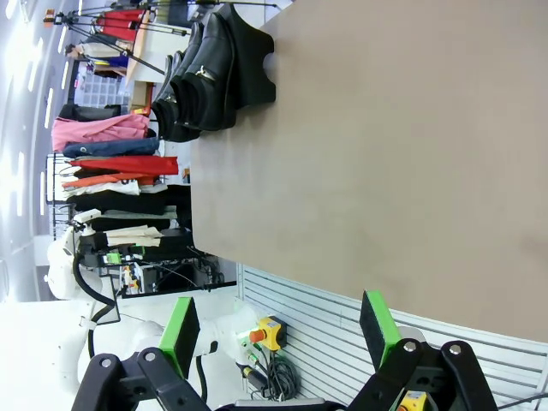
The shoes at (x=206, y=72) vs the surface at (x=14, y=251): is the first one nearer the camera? Yes
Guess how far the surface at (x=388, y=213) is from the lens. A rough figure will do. Estimated at 43 cm.
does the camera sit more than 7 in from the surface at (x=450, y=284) Yes
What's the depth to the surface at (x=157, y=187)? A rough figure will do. It's roughly 211 cm from the lens.
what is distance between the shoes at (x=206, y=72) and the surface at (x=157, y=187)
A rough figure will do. It's about 169 cm.
